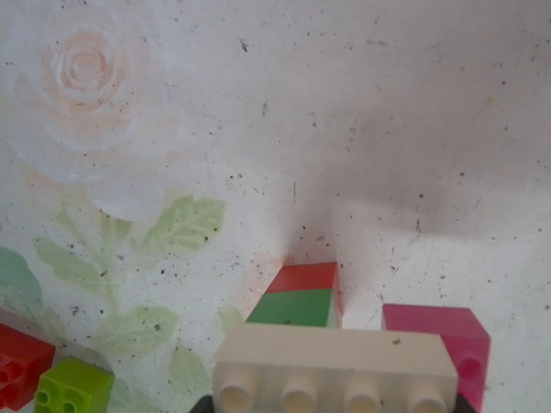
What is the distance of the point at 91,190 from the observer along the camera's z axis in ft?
0.70

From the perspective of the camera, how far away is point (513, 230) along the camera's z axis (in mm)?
156

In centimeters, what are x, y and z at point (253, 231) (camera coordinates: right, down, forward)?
(-1.0, 1.3, 19.2)

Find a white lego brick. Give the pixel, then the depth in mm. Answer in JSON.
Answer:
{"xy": [334, 402], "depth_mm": 78}

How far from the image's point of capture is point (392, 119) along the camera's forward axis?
0.542ft

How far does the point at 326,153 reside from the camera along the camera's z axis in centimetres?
17.6

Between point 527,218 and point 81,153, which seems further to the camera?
point 81,153

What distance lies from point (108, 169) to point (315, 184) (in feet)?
0.39

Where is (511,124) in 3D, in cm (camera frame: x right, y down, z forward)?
(11.9, -3.9, 15.1)

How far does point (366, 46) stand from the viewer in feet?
0.54

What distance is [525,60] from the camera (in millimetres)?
146

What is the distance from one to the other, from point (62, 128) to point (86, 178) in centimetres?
2.9

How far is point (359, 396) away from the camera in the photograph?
2.91 inches

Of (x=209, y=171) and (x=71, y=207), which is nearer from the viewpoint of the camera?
(x=209, y=171)

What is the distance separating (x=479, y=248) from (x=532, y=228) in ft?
0.09

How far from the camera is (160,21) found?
189 mm

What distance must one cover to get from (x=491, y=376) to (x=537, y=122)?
0.435 ft

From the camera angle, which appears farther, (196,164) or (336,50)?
(196,164)

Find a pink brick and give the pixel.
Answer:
(457, 347)
